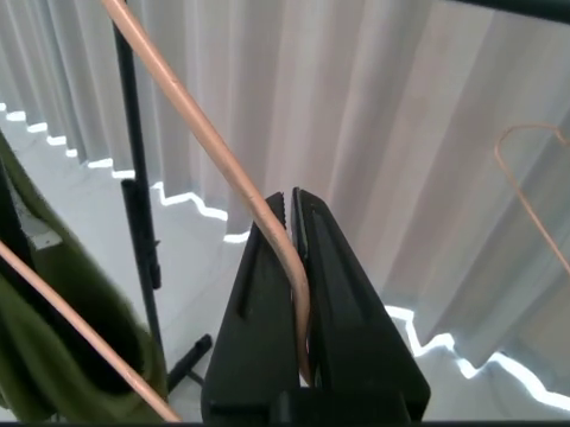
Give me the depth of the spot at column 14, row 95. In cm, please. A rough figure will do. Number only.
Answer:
198
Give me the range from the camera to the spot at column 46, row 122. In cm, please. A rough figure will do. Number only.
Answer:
196
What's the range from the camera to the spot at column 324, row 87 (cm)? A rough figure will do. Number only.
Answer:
113
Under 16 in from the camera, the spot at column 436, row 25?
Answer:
no
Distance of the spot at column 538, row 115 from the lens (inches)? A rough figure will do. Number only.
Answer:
35
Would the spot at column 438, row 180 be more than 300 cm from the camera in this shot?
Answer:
no
